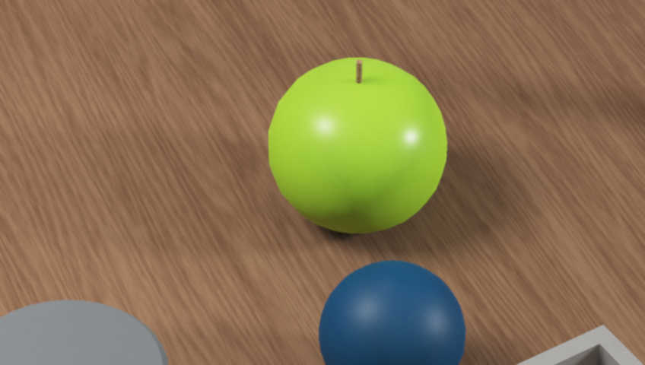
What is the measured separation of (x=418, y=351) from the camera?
0.845 meters

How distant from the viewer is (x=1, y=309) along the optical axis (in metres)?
0.917

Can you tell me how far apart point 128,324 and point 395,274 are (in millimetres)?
128

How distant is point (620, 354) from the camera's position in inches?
31.37

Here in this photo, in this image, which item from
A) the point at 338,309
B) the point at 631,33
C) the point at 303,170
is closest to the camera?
the point at 338,309

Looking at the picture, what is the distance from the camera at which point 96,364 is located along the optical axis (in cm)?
75.1

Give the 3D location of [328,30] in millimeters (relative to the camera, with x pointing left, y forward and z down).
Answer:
(-3, 1051, -68)

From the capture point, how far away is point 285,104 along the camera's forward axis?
3.043ft

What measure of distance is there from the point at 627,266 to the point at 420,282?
0.395 feet

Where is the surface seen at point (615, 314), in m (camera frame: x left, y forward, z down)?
(-0.115, 0.918, 0.052)

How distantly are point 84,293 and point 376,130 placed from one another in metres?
0.133

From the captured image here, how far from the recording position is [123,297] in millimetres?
922

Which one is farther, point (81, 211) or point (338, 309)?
point (81, 211)

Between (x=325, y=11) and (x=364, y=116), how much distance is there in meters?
0.162

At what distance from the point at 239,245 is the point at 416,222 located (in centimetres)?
7.3

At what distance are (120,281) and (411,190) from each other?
0.121 metres

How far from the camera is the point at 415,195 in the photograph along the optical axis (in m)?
0.922

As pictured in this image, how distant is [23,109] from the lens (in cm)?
100.8

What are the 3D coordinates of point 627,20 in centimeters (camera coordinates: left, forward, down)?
(-13.8, 105.9, -7.3)

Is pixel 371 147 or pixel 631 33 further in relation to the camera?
pixel 631 33

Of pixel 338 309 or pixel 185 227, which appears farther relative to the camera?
pixel 185 227

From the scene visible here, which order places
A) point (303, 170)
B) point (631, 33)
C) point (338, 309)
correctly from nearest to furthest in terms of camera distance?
point (338, 309), point (303, 170), point (631, 33)

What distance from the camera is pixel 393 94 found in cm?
91.7
